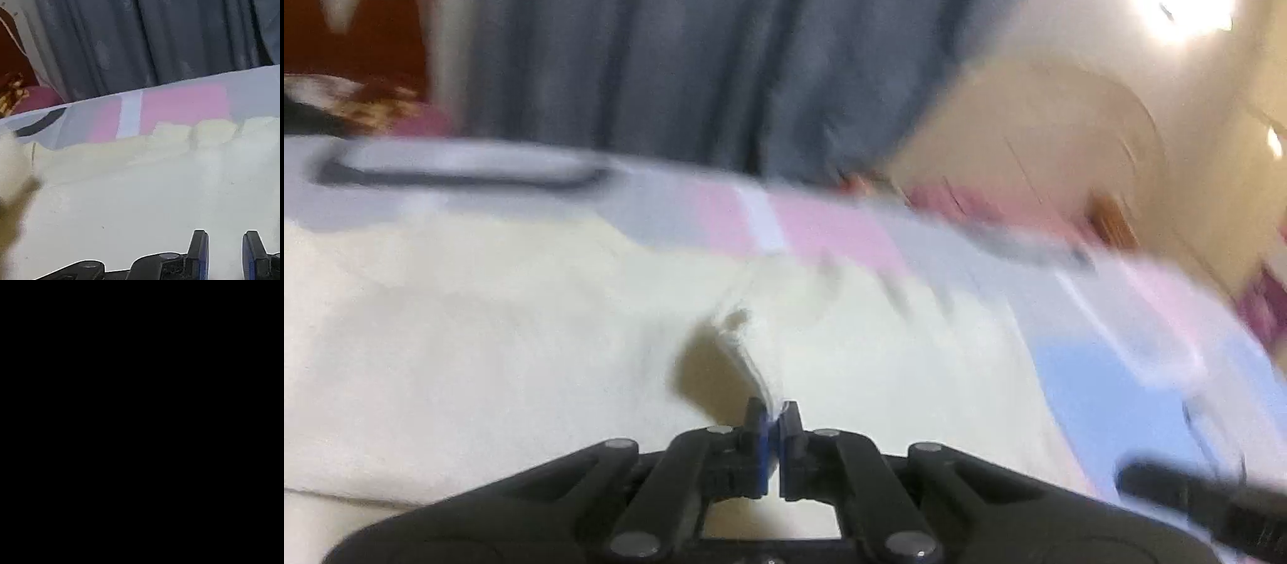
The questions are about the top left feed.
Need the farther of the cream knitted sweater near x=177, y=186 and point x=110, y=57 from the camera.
point x=110, y=57
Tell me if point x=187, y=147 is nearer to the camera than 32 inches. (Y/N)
Y
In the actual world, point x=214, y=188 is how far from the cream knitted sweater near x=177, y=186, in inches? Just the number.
1.2
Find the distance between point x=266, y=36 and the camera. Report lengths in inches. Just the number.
43.6
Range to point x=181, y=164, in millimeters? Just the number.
306
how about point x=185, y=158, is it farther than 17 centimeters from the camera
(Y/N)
Y
